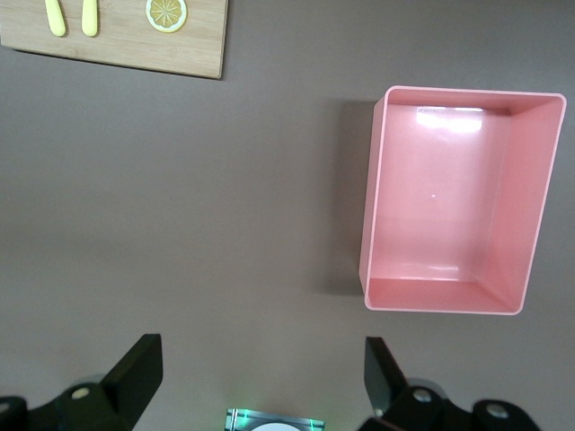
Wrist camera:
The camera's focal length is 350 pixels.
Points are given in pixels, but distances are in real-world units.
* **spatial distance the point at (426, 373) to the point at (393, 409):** 26.0 in
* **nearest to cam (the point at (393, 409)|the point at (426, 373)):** the point at (393, 409)
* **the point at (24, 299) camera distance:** 25.0 in
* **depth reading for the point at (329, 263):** 24.1 in
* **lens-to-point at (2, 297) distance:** 24.9 in
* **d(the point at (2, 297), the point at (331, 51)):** 28.5 in
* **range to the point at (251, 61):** 21.0 in
